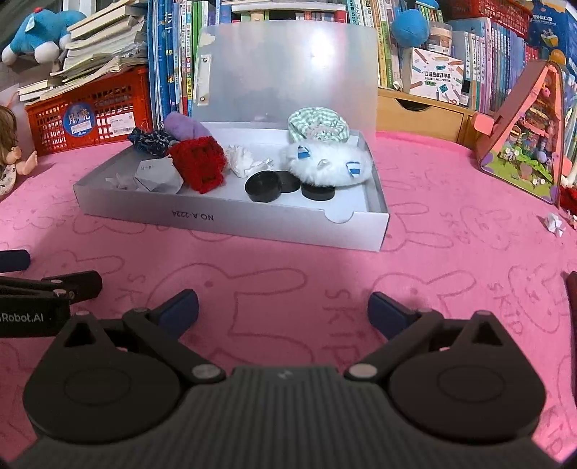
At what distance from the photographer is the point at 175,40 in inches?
14.26

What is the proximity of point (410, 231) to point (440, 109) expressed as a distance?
0.358m

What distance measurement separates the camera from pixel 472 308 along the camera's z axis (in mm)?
153

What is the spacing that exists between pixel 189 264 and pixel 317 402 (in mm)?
158

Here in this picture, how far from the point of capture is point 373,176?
0.246 m

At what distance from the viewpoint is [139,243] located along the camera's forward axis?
0.199 metres

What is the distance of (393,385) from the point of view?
4.9cm

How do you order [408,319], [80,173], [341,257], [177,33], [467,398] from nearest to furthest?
[467,398]
[408,319]
[341,257]
[80,173]
[177,33]

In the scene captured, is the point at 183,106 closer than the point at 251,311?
No

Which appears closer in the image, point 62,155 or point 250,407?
point 250,407

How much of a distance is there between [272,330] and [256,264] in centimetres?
5.4

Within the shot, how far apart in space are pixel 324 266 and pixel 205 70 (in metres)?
0.405

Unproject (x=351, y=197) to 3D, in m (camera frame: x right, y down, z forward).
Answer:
(0.064, -0.032, 0.260)

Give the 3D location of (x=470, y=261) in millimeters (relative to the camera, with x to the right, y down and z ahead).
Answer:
(161, 28, 193)

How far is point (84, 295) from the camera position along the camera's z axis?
137 mm

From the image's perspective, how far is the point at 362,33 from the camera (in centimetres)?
35.5

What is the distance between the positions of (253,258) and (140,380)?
145mm

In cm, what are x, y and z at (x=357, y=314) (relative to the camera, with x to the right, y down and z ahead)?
(4.4, 5.1, 15.4)

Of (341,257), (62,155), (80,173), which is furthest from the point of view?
(62,155)

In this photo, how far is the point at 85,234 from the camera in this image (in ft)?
0.673

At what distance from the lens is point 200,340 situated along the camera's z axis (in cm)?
13.6

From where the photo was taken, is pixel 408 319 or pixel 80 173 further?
pixel 80 173

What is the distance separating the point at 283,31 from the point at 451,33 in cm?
33.4
